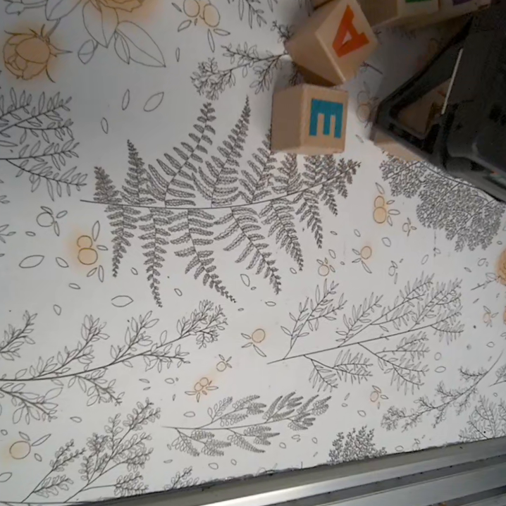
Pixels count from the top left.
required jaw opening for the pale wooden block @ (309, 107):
3.9 cm
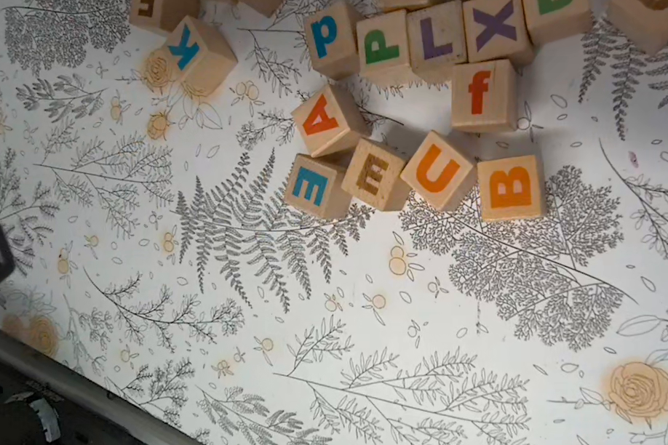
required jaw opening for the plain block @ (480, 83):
3.2 cm
